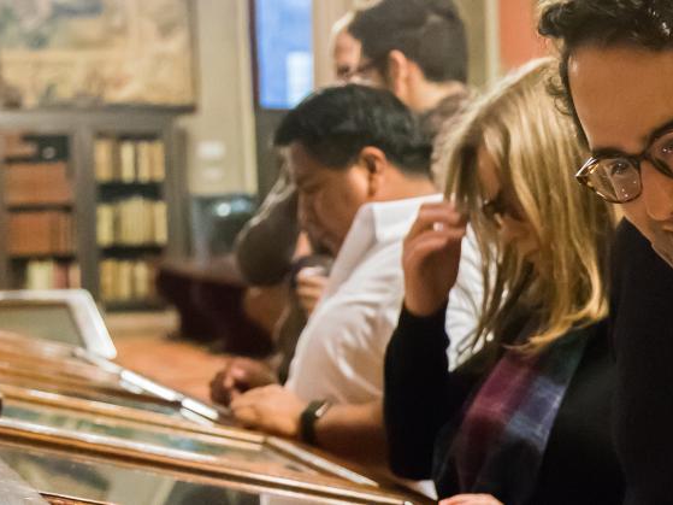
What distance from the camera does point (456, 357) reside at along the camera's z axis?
83.9 inches

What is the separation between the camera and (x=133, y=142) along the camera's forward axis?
11846mm

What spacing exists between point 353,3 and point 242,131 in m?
6.96

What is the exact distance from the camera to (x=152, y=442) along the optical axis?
5.68ft

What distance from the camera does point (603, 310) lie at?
1686 millimetres

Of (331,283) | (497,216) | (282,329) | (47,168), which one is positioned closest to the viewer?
(497,216)

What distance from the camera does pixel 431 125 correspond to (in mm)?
2638

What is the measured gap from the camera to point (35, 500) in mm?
1065

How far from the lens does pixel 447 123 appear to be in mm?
2364

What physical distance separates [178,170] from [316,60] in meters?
7.04

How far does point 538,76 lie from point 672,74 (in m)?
0.68

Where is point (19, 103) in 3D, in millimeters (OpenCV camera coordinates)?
(-2899, -1367, 11632)

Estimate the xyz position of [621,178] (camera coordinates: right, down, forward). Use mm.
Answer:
(257, -66, 1131)

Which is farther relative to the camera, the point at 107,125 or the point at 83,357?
the point at 107,125

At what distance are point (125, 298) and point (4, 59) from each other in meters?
2.52

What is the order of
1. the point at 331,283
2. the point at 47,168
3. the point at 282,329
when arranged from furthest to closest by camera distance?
the point at 47,168 → the point at 282,329 → the point at 331,283

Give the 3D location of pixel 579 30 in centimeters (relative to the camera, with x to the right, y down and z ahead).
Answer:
(23, -21, 117)

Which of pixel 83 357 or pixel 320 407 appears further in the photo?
pixel 83 357

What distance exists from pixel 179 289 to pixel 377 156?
8502 mm

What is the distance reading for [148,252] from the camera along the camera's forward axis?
1211cm

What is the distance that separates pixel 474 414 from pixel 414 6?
1.43 m

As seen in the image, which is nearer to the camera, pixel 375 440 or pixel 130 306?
pixel 375 440

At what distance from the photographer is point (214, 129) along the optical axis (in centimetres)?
1247
